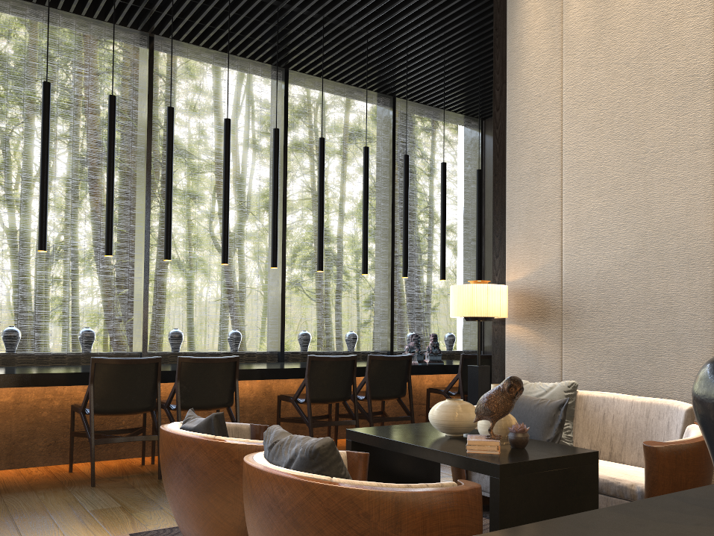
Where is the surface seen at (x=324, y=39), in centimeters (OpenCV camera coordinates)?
(-32, -231, 686)

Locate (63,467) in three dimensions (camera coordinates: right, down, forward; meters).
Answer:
(-2.13, 1.45, 4.70)

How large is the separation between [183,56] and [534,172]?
443 centimetres

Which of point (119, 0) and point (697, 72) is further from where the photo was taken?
point (119, 0)

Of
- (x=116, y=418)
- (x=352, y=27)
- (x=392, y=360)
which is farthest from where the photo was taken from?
(x=352, y=27)

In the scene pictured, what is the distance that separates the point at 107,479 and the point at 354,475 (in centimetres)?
261

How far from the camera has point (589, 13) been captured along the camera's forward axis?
4.13 m

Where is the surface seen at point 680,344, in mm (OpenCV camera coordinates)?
(1704, 403, 3457)

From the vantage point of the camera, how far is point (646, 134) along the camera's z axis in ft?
12.3

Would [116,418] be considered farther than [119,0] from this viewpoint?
No

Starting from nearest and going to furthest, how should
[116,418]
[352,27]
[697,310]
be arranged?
[697,310] → [116,418] → [352,27]

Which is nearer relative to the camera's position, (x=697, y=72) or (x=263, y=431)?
(x=263, y=431)

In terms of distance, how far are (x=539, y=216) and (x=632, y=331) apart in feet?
3.31

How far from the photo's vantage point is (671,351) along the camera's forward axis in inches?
138

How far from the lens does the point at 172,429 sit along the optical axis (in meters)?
2.62

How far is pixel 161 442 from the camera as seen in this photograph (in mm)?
2631

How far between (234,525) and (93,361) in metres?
2.24

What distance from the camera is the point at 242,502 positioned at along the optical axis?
2.42 metres

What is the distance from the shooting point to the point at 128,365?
4358mm

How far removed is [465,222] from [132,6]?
4.94 metres

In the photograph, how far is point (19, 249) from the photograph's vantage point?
5.92m

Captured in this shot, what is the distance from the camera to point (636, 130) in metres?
3.79

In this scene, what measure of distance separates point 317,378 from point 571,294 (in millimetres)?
2113
